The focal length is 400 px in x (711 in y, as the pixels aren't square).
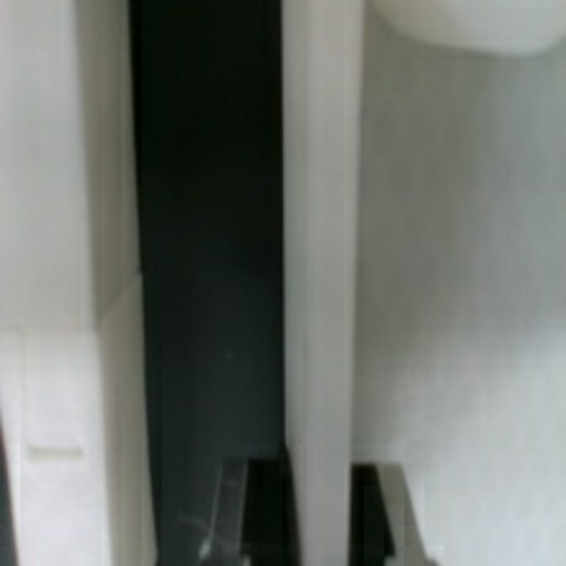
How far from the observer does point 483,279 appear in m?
0.091

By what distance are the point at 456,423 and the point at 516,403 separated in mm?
15

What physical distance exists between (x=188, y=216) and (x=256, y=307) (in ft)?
0.076

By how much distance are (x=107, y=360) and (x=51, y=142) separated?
0.092 feet

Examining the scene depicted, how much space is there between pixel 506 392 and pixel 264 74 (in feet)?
0.242

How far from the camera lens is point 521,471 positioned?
0.098 metres

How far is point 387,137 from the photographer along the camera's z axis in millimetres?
86

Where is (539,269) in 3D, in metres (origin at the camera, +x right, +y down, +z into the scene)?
(0.057, -0.001, 0.091)

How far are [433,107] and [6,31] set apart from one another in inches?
3.31

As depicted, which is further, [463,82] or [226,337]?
[226,337]

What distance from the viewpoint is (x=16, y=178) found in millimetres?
78

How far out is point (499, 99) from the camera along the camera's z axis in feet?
0.282

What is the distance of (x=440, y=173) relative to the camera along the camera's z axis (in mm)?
88

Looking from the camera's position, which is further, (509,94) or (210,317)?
(210,317)

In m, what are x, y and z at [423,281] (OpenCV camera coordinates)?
(0.031, 0.000, 0.091)

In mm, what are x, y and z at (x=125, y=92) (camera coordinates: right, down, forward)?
(-40, -26, 98)

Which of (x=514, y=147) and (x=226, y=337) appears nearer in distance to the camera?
(x=514, y=147)

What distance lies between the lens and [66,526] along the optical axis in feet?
0.298

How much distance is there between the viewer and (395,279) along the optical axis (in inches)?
3.56

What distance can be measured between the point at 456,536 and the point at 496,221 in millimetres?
45

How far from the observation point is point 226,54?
0.337 ft
